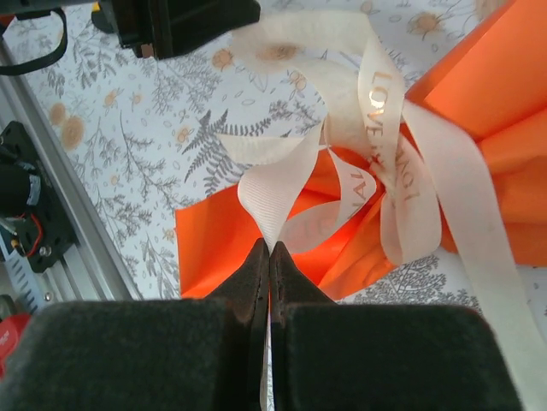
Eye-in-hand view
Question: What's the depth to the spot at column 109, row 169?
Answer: 36.1cm

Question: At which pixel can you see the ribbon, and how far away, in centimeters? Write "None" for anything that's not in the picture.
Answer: column 385, row 112, 16.9cm

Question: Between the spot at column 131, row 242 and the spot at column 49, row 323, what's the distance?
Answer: 33.0cm

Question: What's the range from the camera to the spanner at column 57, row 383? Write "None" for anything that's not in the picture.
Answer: None

